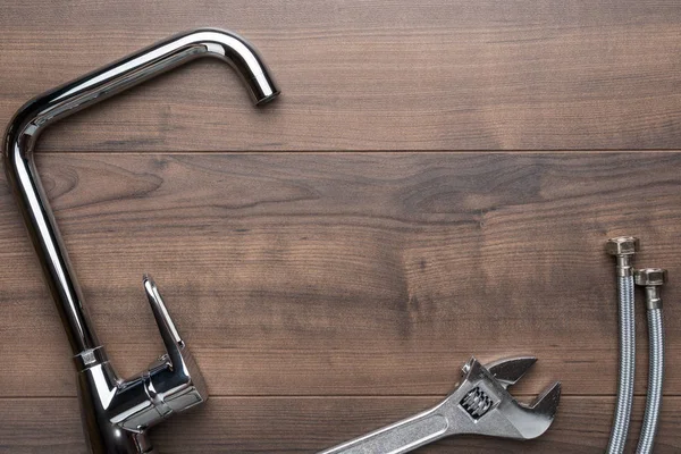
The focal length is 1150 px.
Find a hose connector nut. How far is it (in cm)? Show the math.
Pixel: (652, 285)
Endpoints: (648, 268), (656, 308)
Size in pixels = sqrt((656 - 648)^2 + (308 - 268)^2) = 41 px
Physical size ≈ 3.1 cm
Distance from the camera = focal length * physical size / size in pixels = 1150 * 3.1 / 41 = 87.0 cm
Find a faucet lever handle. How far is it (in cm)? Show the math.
Pixel: (164, 322)
Endpoints: (145, 275), (179, 364)
Size in pixels = sqrt((179 - 145)^2 + (364 - 275)^2) = 95 px
Physical size ≈ 7.1 cm
Distance from the camera = focal length * physical size / size in pixels = 1150 * 7.1 / 95 = 85.9 cm
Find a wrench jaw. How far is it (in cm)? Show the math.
Pixel: (498, 403)
Endpoints: (446, 398), (557, 405)
Size in pixels = sqrt((557 - 446)^2 + (405 - 398)^2) = 111 px
Physical size ≈ 8.6 cm
Distance from the camera = focal length * physical size / size in pixels = 1150 * 8.6 / 111 = 89.1 cm
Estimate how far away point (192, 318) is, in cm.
90.2
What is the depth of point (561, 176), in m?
0.905
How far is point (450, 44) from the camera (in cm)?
90.4
